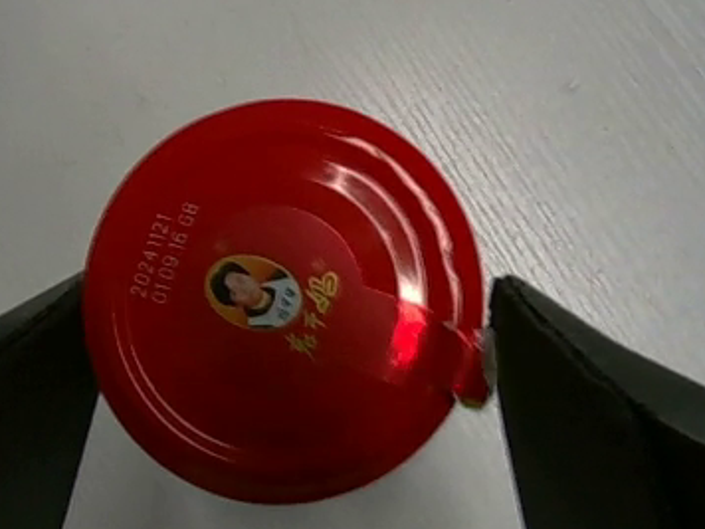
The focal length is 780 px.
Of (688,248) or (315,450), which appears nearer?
(315,450)

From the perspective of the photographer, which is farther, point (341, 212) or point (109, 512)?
point (109, 512)

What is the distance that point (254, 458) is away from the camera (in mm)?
119

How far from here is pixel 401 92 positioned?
26.0cm

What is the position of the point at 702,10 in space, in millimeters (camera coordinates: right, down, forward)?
(120, -87, 262)

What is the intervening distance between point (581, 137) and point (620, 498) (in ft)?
0.628

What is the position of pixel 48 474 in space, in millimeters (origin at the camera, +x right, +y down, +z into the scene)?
(-46, 32, 119)

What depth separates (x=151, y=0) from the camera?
26.3 centimetres

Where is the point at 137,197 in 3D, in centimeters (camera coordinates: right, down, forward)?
(-3.4, -1.1, 12.3)

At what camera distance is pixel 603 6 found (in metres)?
0.262

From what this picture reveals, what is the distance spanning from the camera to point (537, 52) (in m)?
0.261

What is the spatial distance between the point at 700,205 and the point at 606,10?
0.239 ft

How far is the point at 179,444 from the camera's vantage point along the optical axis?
0.120 metres

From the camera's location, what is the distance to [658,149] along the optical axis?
25.9cm

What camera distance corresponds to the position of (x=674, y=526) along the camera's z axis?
2.91 inches

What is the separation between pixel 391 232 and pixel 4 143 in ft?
0.626

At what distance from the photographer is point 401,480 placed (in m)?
0.252

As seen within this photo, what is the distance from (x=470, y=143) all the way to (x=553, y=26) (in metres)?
0.050

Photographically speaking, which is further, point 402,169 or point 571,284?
point 571,284

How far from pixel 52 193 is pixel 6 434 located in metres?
0.173
